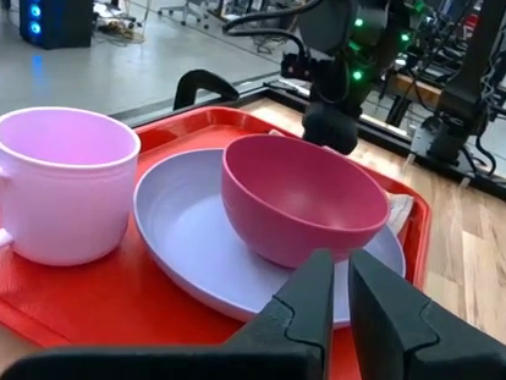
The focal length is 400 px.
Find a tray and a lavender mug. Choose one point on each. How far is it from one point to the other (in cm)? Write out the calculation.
Tray: at (108, 302), depth ~ 27.6 cm
Lavender mug: at (65, 149), depth ~ 30.2 cm
Difference in the image plane ~ 12.0 cm
Depth difference = 30.2 - 27.6 = 2.6 cm
Total distance = sqrt(difference in the image plane**2 + depth difference**2) = sqrt(12.0**2 + 2.6**2) = 12.3 cm
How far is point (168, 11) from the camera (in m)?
4.93
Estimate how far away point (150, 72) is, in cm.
323.9
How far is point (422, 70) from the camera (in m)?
1.74
